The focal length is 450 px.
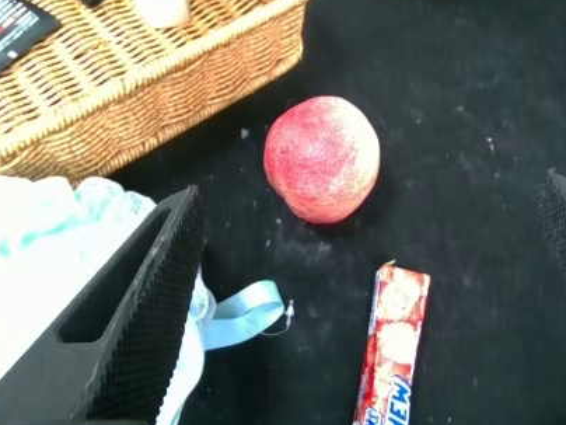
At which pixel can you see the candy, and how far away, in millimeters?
(388, 366), 238 millimeters

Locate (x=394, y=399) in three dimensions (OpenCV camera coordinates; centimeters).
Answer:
(5.9, 9.8, 23.2)

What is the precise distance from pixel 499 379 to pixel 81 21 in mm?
357

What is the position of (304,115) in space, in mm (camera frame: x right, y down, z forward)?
(12, -51, 240)

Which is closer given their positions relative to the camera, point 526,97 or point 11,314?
point 11,314

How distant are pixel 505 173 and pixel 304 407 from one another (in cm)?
21.0

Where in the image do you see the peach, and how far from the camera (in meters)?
[321,159], 0.232 meters

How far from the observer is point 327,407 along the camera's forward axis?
0.811ft

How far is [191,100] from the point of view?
28.4 centimetres

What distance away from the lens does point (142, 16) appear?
32.5 centimetres

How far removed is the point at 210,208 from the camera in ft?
0.942

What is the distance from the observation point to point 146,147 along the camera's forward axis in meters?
0.294

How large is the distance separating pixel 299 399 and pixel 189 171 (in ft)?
0.499

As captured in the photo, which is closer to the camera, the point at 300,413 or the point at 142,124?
the point at 300,413

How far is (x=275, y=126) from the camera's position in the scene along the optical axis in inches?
9.84

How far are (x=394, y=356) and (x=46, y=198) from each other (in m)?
0.183

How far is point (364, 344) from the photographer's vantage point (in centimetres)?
26.1

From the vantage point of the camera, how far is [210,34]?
0.818 feet
